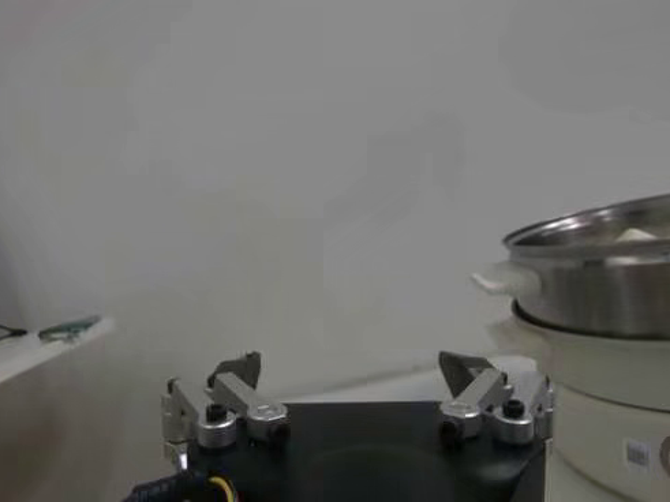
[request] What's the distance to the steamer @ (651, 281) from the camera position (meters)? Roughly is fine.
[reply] 0.30 meters
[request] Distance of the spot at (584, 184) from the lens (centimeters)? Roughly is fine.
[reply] 71 centimeters
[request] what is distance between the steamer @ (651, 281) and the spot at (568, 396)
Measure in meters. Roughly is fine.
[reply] 0.13 meters
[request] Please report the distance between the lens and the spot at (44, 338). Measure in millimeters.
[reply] 544 millimeters
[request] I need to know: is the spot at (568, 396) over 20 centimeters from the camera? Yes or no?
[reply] yes
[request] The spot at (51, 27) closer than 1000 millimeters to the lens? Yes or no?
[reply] yes
